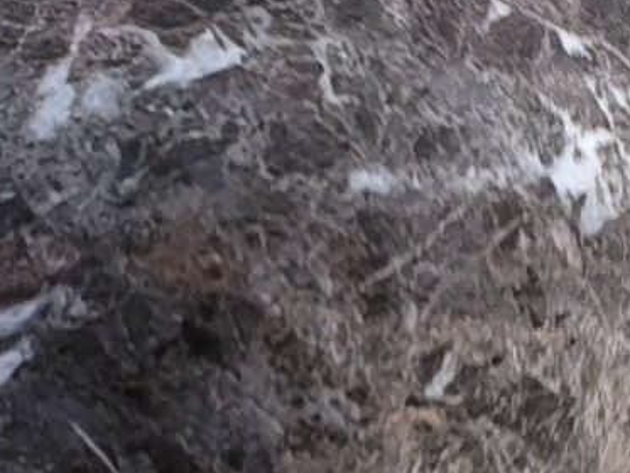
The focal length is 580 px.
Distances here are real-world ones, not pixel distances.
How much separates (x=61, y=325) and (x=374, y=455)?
62mm

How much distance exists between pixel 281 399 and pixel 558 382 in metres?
0.061

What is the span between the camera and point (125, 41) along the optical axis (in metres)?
0.107

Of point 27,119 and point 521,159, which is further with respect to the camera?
point 521,159

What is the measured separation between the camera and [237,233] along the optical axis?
10.5cm

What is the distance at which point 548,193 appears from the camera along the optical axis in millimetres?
125

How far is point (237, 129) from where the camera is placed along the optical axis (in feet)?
0.356

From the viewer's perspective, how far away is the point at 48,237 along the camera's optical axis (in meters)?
0.096

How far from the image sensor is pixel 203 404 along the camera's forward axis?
9.7cm

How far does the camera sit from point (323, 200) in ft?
0.361

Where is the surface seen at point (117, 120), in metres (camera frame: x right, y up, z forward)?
(-0.036, 0.022, 0.103)

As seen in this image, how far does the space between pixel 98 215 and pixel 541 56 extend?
0.109 metres

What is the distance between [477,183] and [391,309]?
0.034 m

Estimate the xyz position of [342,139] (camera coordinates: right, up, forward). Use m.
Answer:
(0.006, 0.019, 0.114)

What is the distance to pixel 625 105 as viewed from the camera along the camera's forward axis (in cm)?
13.8

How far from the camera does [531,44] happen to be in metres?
0.133

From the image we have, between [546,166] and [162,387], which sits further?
[546,166]

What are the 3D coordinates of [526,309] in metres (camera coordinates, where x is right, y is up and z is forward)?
(0.045, -0.015, 0.117)

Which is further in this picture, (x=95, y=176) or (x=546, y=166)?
(x=546, y=166)
